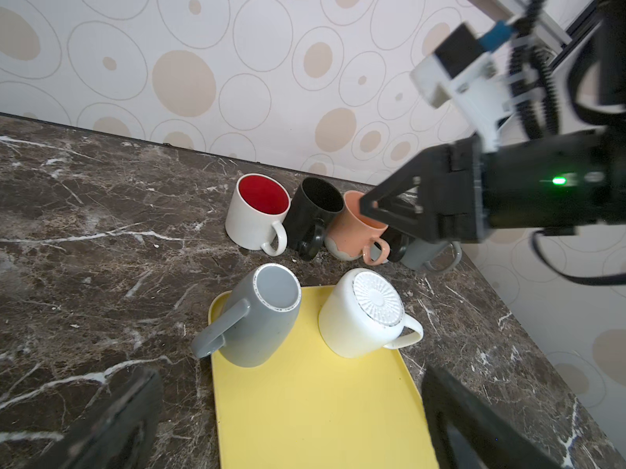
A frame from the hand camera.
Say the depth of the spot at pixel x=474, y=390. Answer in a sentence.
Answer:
From where the picture was taken, the spot at pixel x=474, y=390 is about 44.1 cm away.
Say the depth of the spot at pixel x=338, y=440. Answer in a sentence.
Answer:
From where the picture was taken, the spot at pixel x=338, y=440 is about 29.4 cm away.
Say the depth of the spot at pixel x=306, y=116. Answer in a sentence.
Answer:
From where the picture was taken, the spot at pixel x=306, y=116 is about 57.9 cm away.
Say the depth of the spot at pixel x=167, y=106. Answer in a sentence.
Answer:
From where the picture was taken, the spot at pixel x=167, y=106 is about 46.2 cm away.
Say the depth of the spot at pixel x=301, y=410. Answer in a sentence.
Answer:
From where the picture was taken, the spot at pixel x=301, y=410 is about 29.4 cm away.
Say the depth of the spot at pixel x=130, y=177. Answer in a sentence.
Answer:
From where the picture was taken, the spot at pixel x=130, y=177 is about 38.8 cm away.
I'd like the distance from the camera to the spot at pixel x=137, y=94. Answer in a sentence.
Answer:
From the viewpoint of this photo, the spot at pixel x=137, y=94 is 43.1 cm away.
